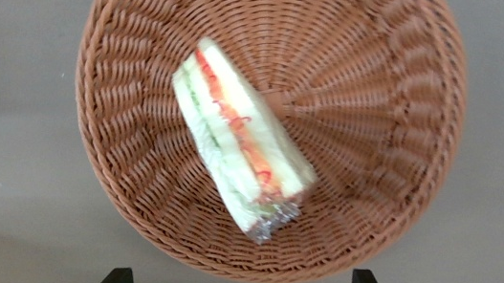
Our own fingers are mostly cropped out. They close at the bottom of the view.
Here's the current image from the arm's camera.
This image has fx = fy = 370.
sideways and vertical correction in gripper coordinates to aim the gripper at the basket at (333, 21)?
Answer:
Right: 0.061m, up: 0.136m
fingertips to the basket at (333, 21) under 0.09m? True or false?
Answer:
False
